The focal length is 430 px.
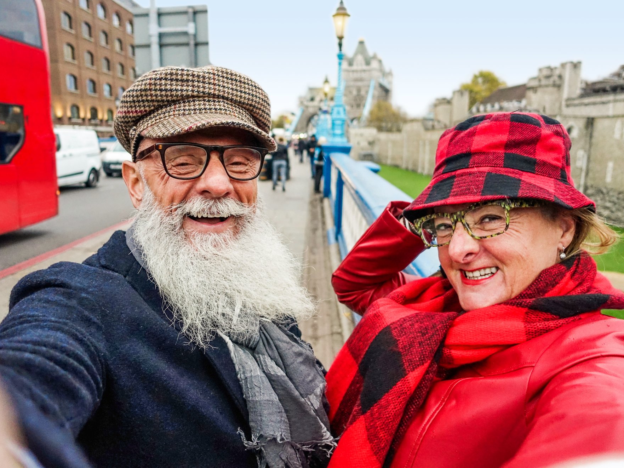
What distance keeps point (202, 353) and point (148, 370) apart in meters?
0.18

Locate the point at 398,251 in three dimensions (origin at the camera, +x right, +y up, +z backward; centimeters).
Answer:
(39, -8, -197)

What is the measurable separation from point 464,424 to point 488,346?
214 mm

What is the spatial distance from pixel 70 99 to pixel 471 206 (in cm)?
3479

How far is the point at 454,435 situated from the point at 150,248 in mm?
1015

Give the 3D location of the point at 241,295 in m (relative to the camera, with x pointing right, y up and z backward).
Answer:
(-0.24, -0.20, -1.42)

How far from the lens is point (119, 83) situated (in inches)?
1344

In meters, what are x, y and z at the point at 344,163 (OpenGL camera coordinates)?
(0.54, 1.18, -7.16)

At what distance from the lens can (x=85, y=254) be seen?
7108 millimetres

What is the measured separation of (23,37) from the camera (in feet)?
23.1

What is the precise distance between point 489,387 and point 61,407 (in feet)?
3.15

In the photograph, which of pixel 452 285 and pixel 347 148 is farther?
pixel 347 148

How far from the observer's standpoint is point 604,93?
33658 millimetres

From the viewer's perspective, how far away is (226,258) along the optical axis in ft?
4.78

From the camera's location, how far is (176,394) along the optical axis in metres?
1.06

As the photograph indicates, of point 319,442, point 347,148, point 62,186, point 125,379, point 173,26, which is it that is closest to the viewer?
point 125,379

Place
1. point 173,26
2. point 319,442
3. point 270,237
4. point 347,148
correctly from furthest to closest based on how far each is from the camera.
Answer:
point 347,148
point 173,26
point 270,237
point 319,442

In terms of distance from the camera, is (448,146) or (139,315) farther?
(448,146)

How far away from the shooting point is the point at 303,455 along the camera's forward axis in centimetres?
130

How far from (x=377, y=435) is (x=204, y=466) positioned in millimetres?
473

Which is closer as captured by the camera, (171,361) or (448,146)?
(171,361)

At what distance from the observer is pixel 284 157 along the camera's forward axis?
14.7 metres

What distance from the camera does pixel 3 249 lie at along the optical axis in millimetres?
7324
